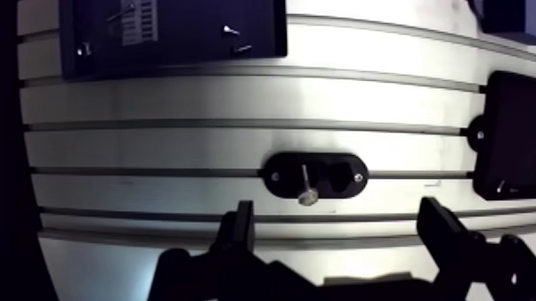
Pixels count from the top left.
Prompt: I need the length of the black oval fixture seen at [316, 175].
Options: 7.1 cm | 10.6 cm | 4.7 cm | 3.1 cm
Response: 10.6 cm

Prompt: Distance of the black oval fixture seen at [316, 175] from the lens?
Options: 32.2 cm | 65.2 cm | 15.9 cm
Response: 32.2 cm

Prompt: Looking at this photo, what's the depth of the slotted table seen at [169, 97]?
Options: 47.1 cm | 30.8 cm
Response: 30.8 cm

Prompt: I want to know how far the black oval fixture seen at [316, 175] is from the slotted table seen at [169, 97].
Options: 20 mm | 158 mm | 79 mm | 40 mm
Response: 158 mm

